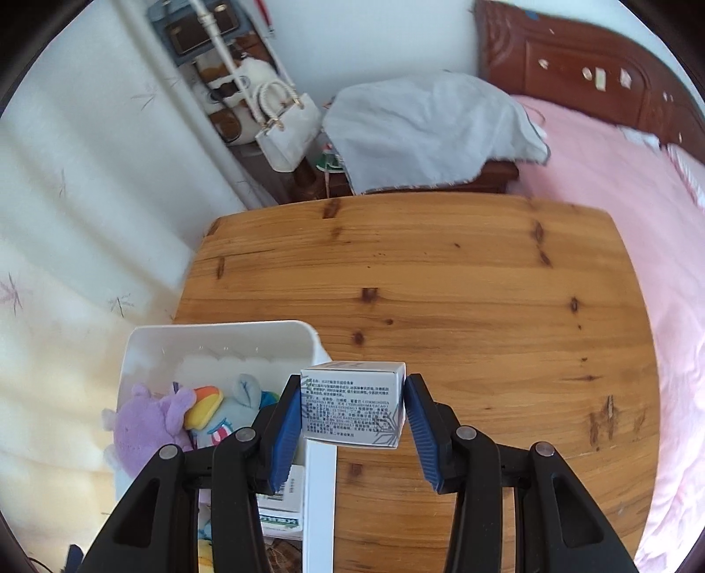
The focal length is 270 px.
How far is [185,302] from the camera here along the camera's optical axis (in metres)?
0.336

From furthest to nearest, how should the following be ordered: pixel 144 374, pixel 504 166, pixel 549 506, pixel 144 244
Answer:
pixel 504 166 → pixel 144 244 → pixel 144 374 → pixel 549 506

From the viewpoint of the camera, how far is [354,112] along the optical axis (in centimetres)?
54.1

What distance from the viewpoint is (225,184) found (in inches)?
17.53

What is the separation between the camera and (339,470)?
0.699 feet

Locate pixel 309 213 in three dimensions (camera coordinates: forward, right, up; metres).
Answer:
(0.349, -0.065, 0.132)

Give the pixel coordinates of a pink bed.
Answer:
[617, 185]

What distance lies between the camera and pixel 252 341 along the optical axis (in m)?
0.226

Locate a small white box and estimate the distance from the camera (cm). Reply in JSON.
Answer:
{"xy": [353, 406], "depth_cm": 9.7}

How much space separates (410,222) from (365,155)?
0.335 meters

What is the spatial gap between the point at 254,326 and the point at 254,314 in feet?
0.364

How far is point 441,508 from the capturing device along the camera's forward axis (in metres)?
0.181

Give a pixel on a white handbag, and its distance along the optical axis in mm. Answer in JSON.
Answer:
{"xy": [287, 128], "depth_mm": 522}

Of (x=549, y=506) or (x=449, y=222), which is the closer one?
(x=549, y=506)

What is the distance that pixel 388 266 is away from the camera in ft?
0.946

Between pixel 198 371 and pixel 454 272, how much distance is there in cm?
30.9

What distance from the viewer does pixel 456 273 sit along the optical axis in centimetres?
26.8

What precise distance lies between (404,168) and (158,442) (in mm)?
646

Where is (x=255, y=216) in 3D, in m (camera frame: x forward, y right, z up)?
(0.373, -0.152, 0.142)

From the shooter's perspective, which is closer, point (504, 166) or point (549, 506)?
point (549, 506)
